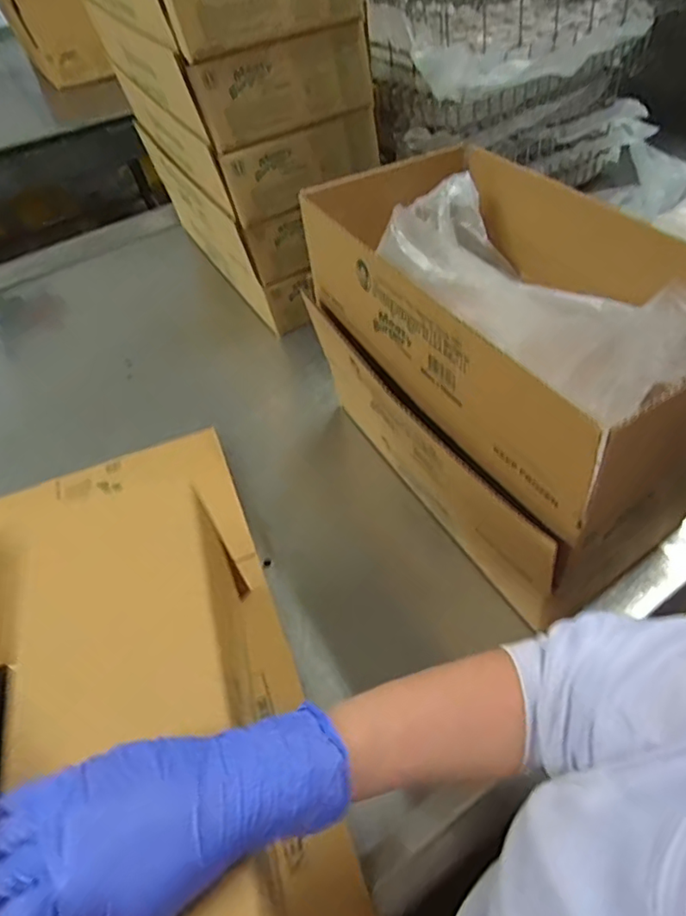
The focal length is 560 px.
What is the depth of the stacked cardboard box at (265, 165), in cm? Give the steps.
Edges: (137, 130), (378, 165)
Physical span ≈ 34.2 cm
Apparent span = √((378 − 137)² + (165 − 130)²) = 244 px
Depth = focal length × physical span / apparent span = 560 × 34.2 / 244 = 78.5 cm
